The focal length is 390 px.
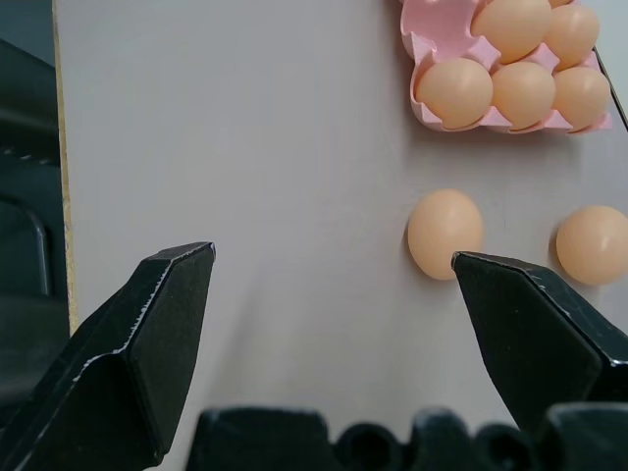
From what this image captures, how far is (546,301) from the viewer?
67mm

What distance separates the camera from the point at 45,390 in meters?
0.051

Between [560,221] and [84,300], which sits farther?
[560,221]

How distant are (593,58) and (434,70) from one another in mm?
122

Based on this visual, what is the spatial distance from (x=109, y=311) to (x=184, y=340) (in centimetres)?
2.0

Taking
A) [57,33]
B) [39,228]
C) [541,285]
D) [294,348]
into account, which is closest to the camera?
[541,285]

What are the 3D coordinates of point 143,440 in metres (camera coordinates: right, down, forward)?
(-0.028, 0.034, 0.063)

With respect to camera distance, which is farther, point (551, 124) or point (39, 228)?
point (39, 228)

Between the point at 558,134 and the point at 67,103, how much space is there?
1.019 feet

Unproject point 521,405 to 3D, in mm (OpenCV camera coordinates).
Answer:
(40, 33, 73)

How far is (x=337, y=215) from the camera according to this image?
211 mm

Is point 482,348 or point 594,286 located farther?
point 594,286

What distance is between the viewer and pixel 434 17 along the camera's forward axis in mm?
237

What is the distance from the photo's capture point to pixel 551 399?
0.214 ft

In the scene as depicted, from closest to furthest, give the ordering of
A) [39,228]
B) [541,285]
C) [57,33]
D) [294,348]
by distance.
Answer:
[541,285], [294,348], [57,33], [39,228]

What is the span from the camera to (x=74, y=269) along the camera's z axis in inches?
7.27

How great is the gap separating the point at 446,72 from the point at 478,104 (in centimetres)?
2.5

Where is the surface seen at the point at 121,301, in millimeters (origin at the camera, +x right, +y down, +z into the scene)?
(-31, 11, 64)

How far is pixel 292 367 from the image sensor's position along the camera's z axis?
0.175 metres

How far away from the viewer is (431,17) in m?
0.236

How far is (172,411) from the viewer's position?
0.230ft

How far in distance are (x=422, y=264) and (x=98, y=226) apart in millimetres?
165

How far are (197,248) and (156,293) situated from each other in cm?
2.6
